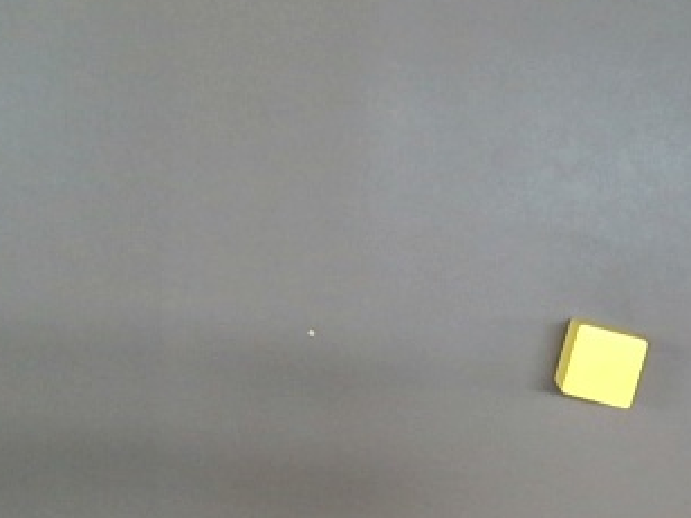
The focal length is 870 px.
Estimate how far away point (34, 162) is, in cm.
61.9
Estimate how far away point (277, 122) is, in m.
0.616
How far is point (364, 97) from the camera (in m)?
0.614
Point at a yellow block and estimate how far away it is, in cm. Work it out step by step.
Position in the image: (600, 362)
Edge pixels: (561, 354), (639, 374)
Apparent size = √((639 - 561)² + (374 - 354)²) = 81 px
Physical size ≈ 5.5 cm
Distance from the camera = focal length · physical size / apparent size = 870 · 5.5 / 81 = 59.1 cm
